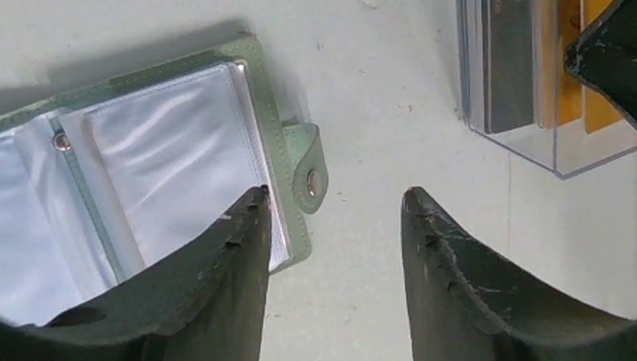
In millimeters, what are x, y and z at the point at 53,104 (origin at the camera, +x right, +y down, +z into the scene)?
(-94, -27, 217)

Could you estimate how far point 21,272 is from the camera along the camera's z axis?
0.754 feet

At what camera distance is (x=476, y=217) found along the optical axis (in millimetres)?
317

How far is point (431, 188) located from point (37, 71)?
181 mm

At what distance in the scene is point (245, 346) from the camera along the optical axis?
0.114 meters

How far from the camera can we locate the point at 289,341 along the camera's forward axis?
0.976ft

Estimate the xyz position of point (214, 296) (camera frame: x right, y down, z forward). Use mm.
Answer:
(-14, 16, 87)

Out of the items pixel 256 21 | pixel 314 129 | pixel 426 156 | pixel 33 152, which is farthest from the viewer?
pixel 426 156

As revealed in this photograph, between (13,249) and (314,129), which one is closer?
(13,249)

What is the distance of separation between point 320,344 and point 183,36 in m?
0.164

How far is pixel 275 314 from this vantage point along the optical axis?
28.9cm

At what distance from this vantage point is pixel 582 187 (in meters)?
0.343

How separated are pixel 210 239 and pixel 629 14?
0.590 feet

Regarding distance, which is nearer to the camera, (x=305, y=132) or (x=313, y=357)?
(x=305, y=132)

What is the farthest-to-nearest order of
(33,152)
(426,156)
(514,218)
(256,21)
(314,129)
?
(514,218) > (426,156) > (314,129) > (256,21) > (33,152)

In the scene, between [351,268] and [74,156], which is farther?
[351,268]

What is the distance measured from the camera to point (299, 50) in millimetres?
247

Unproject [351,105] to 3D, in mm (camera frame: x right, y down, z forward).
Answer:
(15, -33, 266)

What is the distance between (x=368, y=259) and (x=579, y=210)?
0.137 m

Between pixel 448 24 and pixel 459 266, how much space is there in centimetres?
19.8

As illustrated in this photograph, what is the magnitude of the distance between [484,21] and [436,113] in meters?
0.049

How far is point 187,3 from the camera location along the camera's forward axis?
8.83 inches

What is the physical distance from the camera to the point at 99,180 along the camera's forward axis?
0.737 feet
